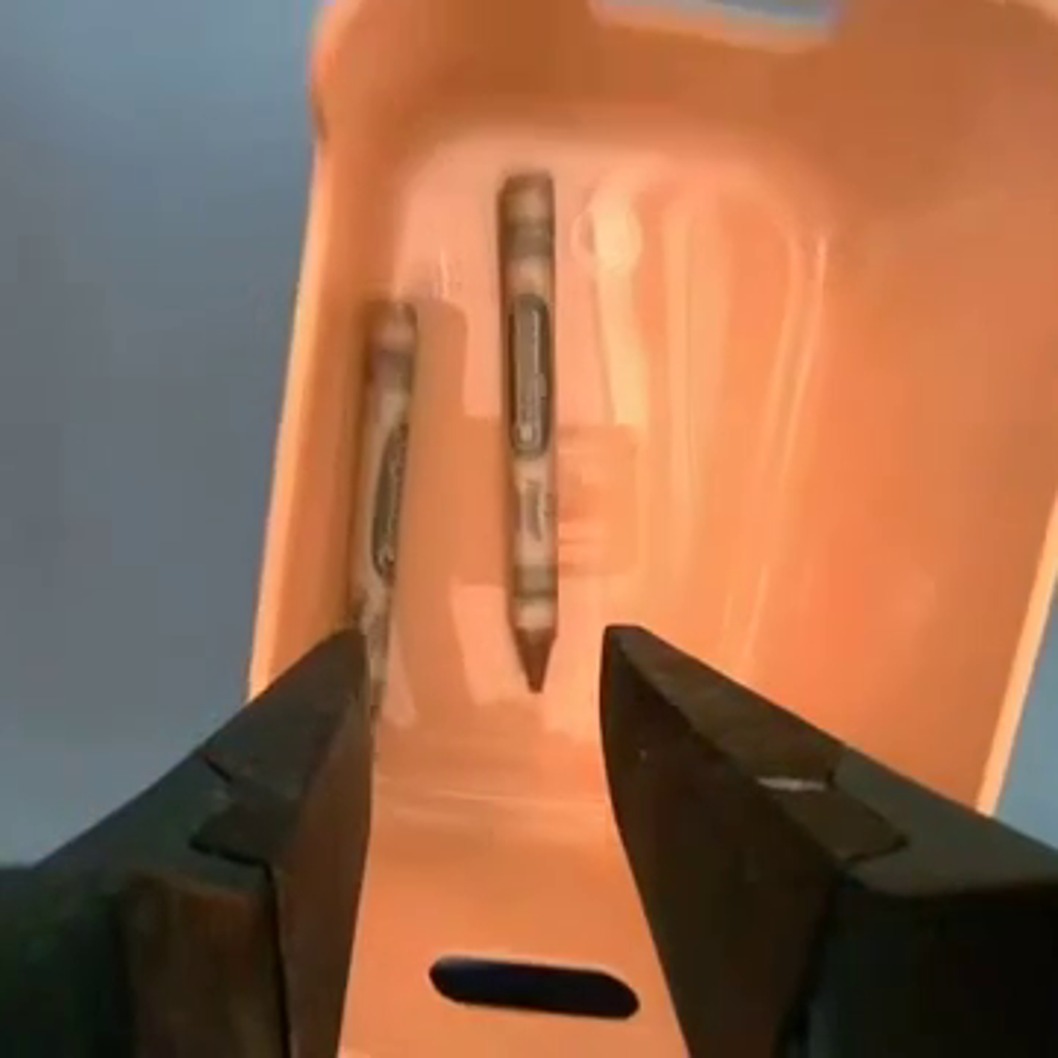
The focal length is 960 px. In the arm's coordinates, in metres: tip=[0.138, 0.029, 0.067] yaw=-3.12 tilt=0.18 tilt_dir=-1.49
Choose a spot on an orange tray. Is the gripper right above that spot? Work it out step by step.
Orange tray: at (853, 189)
Where the gripper would land: (456, 568)
Error right in the image ≈ 0.064 m
Error up in the image ≈ 0.065 m
Image right, in the arm's axes = (cos(yaw), sin(yaw)) = (cos(-3.12), sin(-3.12)) = (-1.000, -0.022)
Image up, in the arm's axes = (-sin(yaw), cos(yaw)) = (0.022, -1.000)
Move = error right × image right + error up × image up = 0.064 × (-1.000, -0.022) + 0.065 × (0.022, -1.000) = (-0.063, -0.066) m
Goal = tip + move = (0.138, 0.029) + (-0.063, -0.066) = (0.075, -0.037) m
Length of the move = √((-0.063)² + (-0.066)²) = 0.091 m
Lined up (within 0.02 m)? 0.091 ≥ 0.02, so no
